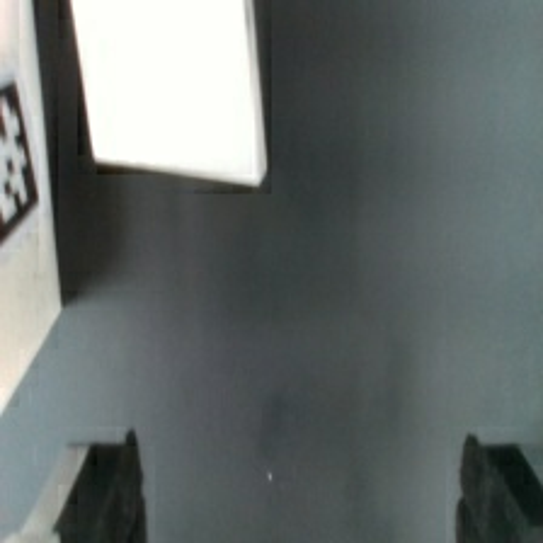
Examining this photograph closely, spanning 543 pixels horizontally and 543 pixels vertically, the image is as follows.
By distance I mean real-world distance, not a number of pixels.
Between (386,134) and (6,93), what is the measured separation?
0.10 metres

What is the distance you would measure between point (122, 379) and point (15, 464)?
4.1cm

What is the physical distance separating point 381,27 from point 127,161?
0.244 ft

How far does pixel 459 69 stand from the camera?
0.370 feet

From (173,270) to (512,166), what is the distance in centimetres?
10.5

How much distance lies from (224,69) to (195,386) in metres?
0.07

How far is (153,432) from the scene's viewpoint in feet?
0.41

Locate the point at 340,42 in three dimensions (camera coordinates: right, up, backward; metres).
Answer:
(0.019, 0.037, -0.113)

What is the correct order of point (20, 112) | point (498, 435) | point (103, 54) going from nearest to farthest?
point (103, 54) < point (20, 112) < point (498, 435)

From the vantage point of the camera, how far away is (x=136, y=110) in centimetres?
8.0

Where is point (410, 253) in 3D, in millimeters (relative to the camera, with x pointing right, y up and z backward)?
(42, 2, -119)

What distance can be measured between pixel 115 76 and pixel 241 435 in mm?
74

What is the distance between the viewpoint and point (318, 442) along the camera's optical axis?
12.5cm

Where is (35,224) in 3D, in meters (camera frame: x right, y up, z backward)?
(-0.068, 0.007, -0.108)

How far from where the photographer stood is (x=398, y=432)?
0.12 m

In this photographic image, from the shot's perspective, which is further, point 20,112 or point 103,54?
point 20,112

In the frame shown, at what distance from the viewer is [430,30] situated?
0.11 m

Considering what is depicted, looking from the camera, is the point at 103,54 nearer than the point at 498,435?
Yes

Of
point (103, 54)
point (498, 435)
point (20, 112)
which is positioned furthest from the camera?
point (498, 435)

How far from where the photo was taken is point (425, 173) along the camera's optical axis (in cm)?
11.6

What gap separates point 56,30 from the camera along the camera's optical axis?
11.3 cm

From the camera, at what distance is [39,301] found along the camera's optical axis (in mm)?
110

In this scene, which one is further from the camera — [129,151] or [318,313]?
[318,313]
